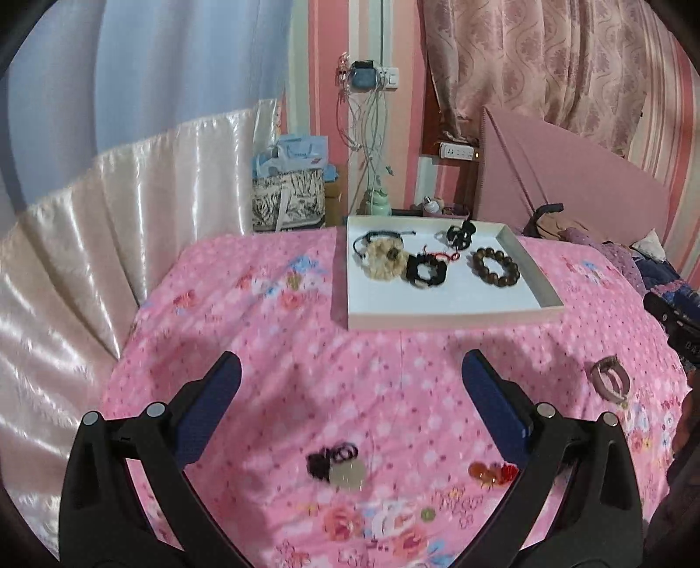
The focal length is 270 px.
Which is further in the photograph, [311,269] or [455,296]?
[311,269]

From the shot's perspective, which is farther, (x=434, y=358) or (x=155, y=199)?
(x=155, y=199)

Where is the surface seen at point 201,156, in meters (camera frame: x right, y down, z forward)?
(-0.289, -0.241, 0.435)

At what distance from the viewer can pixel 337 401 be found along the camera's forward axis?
256 mm

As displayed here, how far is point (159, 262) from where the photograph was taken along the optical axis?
0.399m

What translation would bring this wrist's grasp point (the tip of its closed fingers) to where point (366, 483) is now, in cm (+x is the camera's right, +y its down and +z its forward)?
(1.5, 14.6, 5.8)

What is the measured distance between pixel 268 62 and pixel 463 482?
1.185 meters

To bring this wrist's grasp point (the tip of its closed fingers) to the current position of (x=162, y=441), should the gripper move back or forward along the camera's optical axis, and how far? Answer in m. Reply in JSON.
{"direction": "back", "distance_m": 0.082}

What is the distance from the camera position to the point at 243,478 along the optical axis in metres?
0.183

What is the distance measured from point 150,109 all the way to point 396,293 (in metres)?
0.468

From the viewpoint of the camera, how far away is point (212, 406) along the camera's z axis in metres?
0.078

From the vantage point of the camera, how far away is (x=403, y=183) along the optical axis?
108.4cm

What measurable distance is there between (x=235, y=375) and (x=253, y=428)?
0.562 feet

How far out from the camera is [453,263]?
43.6 centimetres

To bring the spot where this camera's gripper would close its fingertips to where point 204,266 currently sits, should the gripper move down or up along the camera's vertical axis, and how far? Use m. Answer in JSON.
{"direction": "up", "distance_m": 0.055}

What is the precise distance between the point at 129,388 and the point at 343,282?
334 mm

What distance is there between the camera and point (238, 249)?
1.504 feet

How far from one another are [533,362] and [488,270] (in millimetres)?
170

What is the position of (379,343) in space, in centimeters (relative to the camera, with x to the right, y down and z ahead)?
(3.5, 7.7, 31.5)

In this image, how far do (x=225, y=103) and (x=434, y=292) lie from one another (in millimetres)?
516

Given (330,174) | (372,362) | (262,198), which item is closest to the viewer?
(372,362)

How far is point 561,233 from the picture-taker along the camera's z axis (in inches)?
35.27

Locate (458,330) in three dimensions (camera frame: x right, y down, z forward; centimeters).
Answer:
(14.2, 6.7, 32.8)

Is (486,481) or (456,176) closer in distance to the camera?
(486,481)

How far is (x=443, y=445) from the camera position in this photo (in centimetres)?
21.5

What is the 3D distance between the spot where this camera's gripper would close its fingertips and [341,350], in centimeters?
18.2

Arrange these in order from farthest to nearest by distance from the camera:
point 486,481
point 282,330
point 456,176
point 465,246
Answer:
point 456,176 > point 465,246 > point 282,330 > point 486,481
